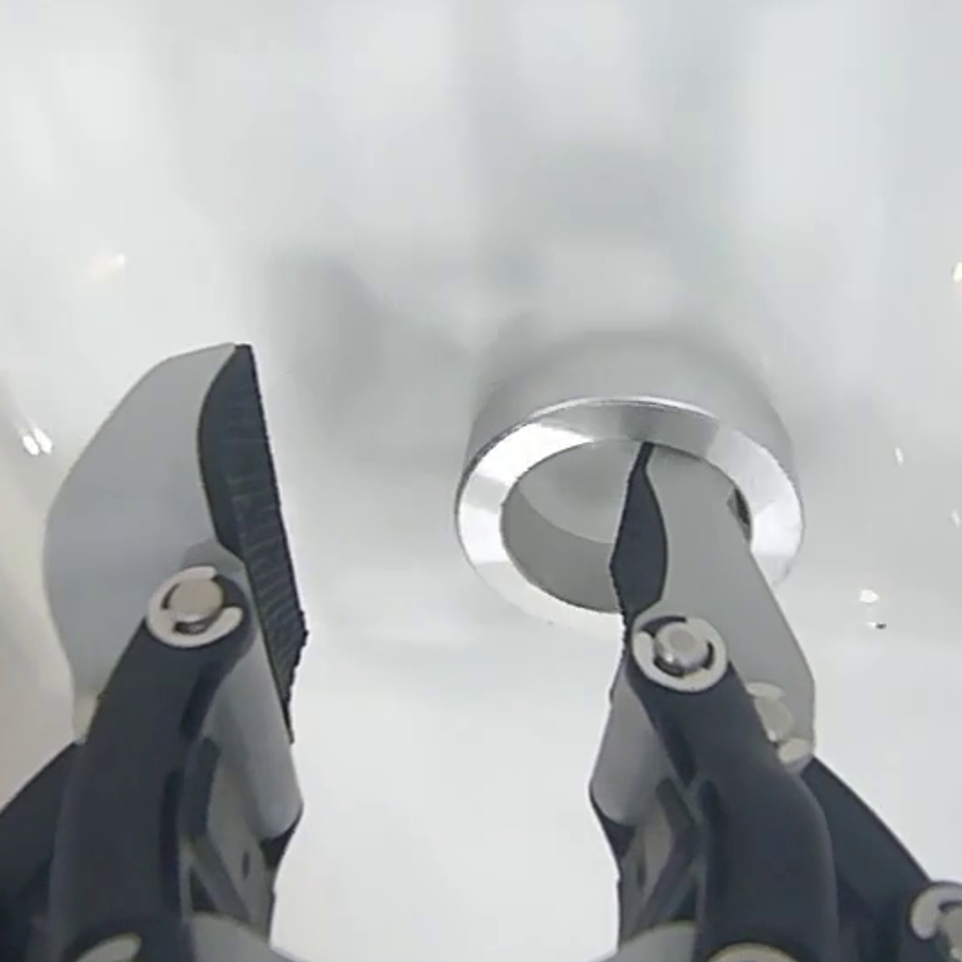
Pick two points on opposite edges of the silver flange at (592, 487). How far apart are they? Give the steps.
Physical size ≈ 5.1 cm
Edges: (457, 529), (785, 429)
Size in pixels = √((785 - 457)² + (529 - 429)²) = 343 px
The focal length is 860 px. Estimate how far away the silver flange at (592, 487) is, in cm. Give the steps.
Depth = focal length · physical size / size in pixels = 860 · 5.1 / 343 = 12.8 cm
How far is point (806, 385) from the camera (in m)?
0.124
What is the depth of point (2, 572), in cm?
18.1
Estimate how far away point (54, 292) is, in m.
0.135
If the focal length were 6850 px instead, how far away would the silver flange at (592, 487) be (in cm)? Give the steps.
Depth = focal length · physical size / size in pixels = 6850 · 5.1 / 343 = 101.9 cm
